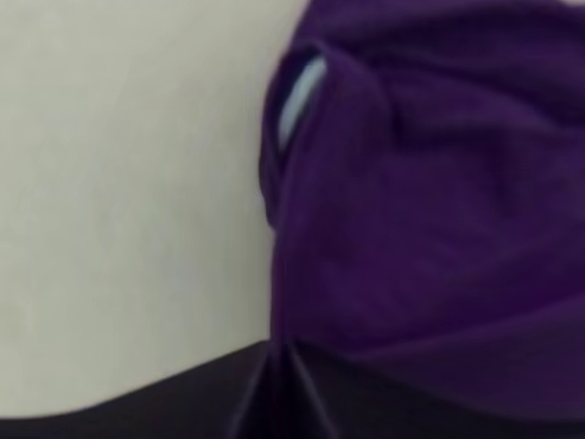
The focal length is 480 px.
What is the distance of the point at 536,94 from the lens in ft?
0.595

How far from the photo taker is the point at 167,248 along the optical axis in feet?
0.589

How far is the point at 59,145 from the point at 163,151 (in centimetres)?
4.6

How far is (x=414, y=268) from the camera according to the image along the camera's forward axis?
0.175 metres

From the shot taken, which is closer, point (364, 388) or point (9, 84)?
point (364, 388)

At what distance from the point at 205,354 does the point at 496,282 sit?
116 millimetres

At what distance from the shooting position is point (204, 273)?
0.180 metres

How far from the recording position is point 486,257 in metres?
0.177

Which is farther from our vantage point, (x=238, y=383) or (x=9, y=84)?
(x=9, y=84)

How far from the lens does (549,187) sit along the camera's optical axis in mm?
181

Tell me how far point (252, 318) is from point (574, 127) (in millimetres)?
161

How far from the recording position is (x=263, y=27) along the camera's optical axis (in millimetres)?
189

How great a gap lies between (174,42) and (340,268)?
0.373 feet

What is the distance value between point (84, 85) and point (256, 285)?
0.110m

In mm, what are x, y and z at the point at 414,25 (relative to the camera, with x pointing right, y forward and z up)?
(48, 173, 76)

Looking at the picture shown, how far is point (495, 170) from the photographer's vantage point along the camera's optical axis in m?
0.181

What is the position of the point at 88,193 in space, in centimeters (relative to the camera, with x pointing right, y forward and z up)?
(-8.1, 18.0, 1.1)

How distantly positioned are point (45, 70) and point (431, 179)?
169 millimetres

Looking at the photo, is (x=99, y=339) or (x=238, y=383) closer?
(x=238, y=383)

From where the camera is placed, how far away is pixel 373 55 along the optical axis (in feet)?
0.579

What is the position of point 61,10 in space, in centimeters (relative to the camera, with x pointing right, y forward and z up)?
(-10.4, 18.6, 9.6)
